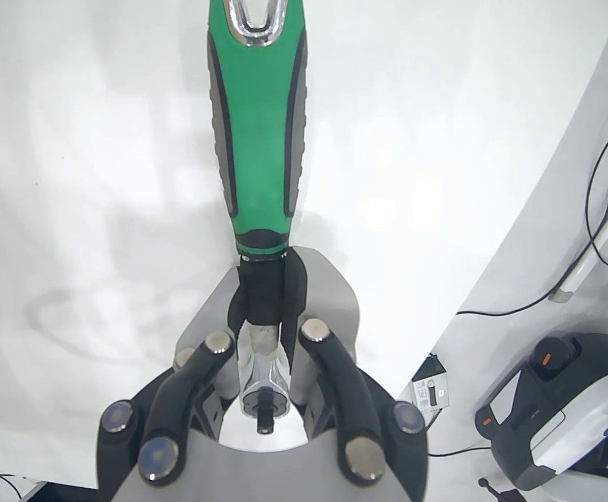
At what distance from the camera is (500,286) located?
913mm

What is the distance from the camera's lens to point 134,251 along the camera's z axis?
121mm

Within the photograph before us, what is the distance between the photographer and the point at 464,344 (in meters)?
1.013

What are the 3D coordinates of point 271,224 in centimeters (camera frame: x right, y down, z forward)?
(-1.1, -0.7, 9.2)

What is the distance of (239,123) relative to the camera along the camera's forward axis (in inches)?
2.92

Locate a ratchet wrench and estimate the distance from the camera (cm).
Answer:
(258, 124), 7.4 cm

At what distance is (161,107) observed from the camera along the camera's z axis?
9.6 cm

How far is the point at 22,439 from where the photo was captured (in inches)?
7.17

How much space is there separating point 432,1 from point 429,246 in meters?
0.096

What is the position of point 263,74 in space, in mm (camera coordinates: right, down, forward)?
(-10, -44, 68)

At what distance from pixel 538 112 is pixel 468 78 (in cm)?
3.5

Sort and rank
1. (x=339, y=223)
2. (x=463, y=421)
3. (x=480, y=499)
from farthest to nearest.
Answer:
1. (x=480, y=499)
2. (x=463, y=421)
3. (x=339, y=223)

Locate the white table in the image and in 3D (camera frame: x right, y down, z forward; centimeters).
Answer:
[60,154], at (-9.5, -3.7, 9.8)

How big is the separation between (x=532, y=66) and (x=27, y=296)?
0.247 m

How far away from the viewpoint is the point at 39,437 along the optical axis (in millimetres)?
182

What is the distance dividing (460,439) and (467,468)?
269 millimetres

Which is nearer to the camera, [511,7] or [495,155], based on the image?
[511,7]

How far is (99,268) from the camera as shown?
12.3cm

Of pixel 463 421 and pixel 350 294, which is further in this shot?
pixel 463 421
